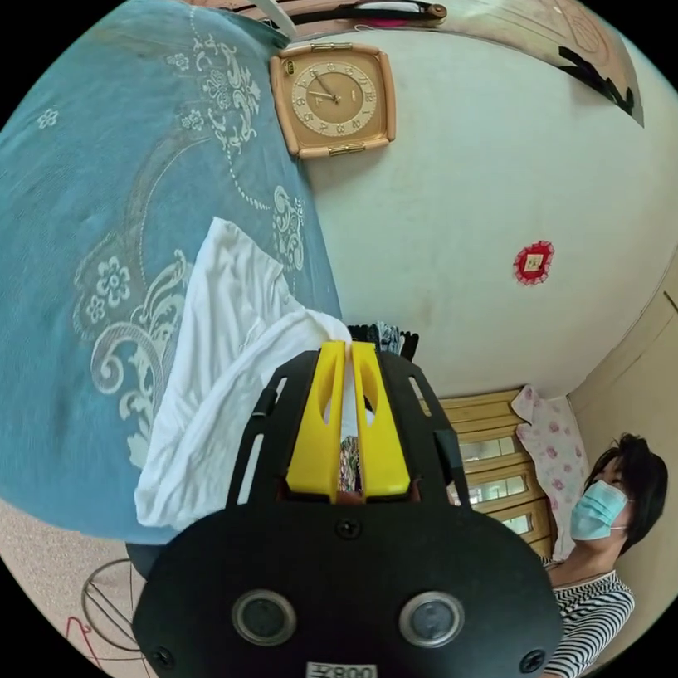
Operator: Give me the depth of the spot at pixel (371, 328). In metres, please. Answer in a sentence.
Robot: The distance between the lens and the spot at pixel (371, 328) is 1.73 m.
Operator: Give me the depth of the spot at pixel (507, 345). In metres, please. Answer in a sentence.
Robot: The distance between the lens and the spot at pixel (507, 345) is 1.98 m.
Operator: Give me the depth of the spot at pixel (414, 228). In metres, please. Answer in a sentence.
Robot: The distance between the lens and the spot at pixel (414, 228) is 1.25 m.
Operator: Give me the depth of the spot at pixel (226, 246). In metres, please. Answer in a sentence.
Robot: The distance between the lens and the spot at pixel (226, 246) is 0.41 m.
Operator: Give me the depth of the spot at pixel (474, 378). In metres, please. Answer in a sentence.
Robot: The distance between the lens and the spot at pixel (474, 378) is 2.48 m.
